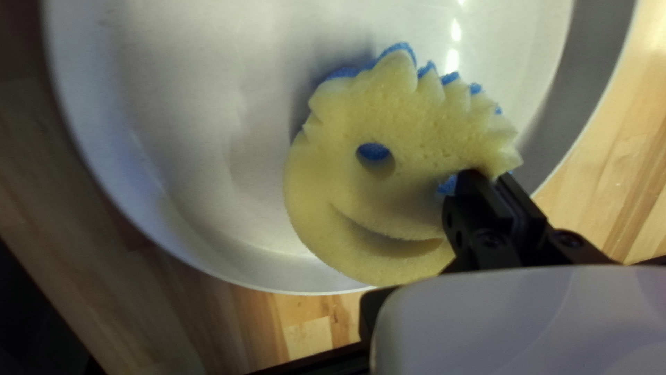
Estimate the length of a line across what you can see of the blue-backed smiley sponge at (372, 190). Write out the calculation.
Actual size: about 10.1 cm
Endpoints: (322, 260), (457, 73)
Apparent size = sqrt((457 - 322)^2 + (260 - 73)^2) = 231 px
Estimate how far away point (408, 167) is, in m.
0.15
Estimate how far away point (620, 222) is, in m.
0.31
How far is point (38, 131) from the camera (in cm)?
15.7
